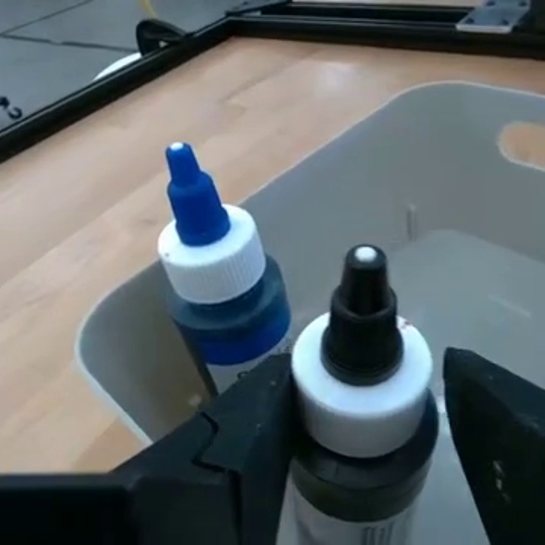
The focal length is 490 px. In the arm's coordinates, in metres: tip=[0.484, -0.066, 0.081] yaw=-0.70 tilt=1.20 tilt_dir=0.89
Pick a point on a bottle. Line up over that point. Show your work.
Bottle: at (227, 297)
Going straight down, the gripper lands at: (369, 527)
Error right in the picture ≈ -0.036 m
Error up in the picture ≈ 0.027 m
Picture right, in the arm's axes = (cos(yaw), sin(yaw)) = (cos(-0.70), sin(-0.70)) = (0.765, -0.644)
Picture up, in the arm's axes = (-sin(yaw), cos(yaw)) = (0.644, 0.765)
Move = error right × picture right + error up × picture up = -0.036 × (0.765, -0.644) + 0.027 × (0.644, 0.765) = (-0.010, 0.044) m
Goal = tip + move = (0.484, -0.066) + (-0.010, 0.044) = (0.474, -0.022) m
Length of the move = √((-0.010)² + 0.044²) = 0.045 m
Lined up before moving (within 0.02 m)? 0.045 ≥ 0.02, so no
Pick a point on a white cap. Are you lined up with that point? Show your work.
White cap: at (214, 271)
Going straight down, the gripper lands at: (369, 527)
Error right in the picture ≈ -0.038 m
Error up in the picture ≈ 0.028 m
Picture right, in the arm's axes = (cos(yaw), sin(yaw)) = (cos(-0.70), sin(-0.70)) = (0.765, -0.644)
Picture up, in the arm's axes = (-sin(yaw), cos(yaw)) = (0.644, 0.765)
Move = error right × picture right + error up × picture up = -0.038 × (0.765, -0.644) + 0.028 × (0.644, 0.765) = (-0.011, 0.046) m
Goal = tip + move = (0.484, -0.066) + (-0.011, 0.046) = (0.473, -0.020) m
Length of the move = √((-0.011)² + 0.046²) = 0.047 m
Lined up (within 0.02 m)? 0.047 ≥ 0.02, so no
